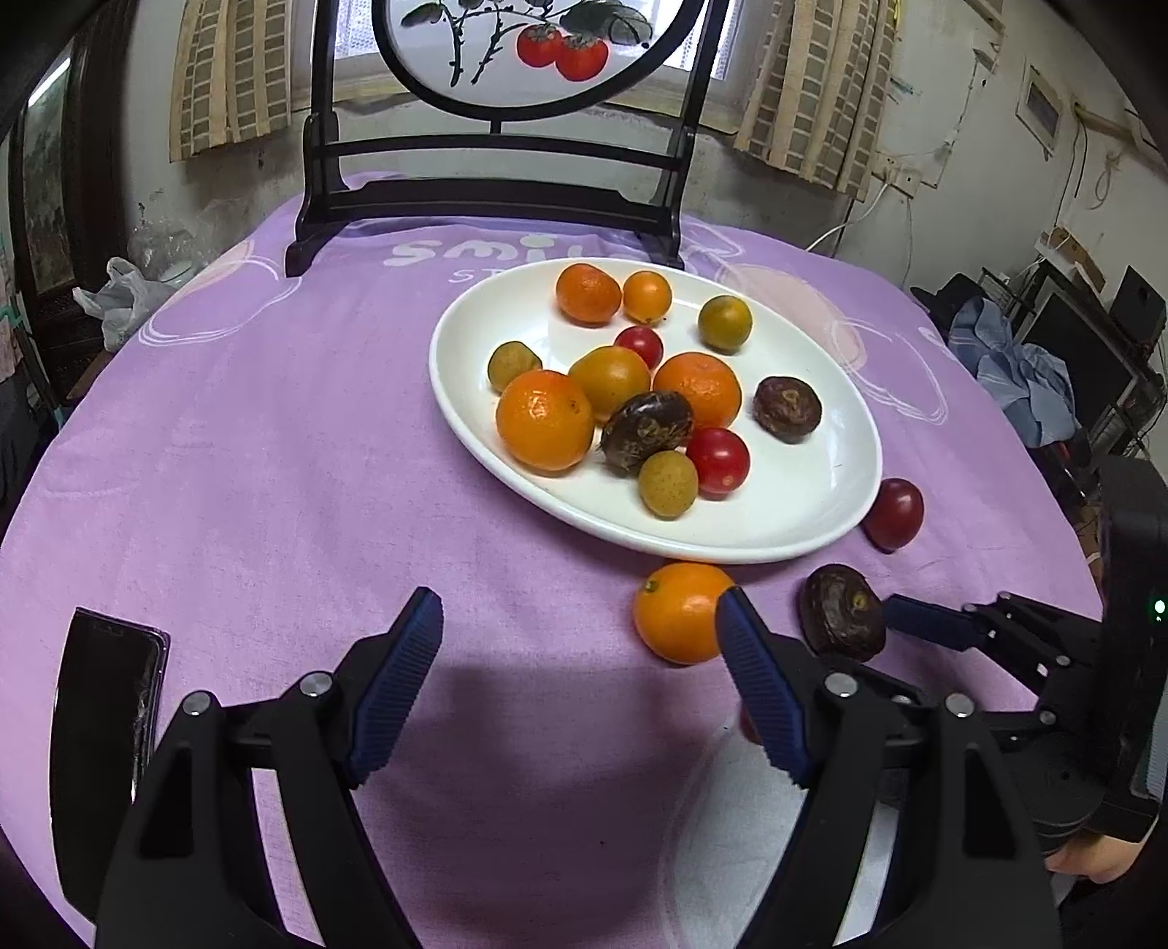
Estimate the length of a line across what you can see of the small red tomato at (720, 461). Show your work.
Actual size ~ 3.0 cm
Opposite edges: (708, 428), (731, 490)
Apparent size = sqrt((731 - 708)**2 + (490 - 428)**2) = 66 px
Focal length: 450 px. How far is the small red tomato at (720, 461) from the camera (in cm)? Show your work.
Distance from the camera = focal length * actual size / apparent size = 450 * 3.0 / 66 = 20.5 cm
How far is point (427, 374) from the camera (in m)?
0.234
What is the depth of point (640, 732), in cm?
13.8
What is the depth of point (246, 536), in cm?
15.4
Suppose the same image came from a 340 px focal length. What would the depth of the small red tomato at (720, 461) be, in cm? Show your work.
Distance from the camera = focal length * actual size / apparent size = 340 * 3.0 / 66 = 15.5 cm
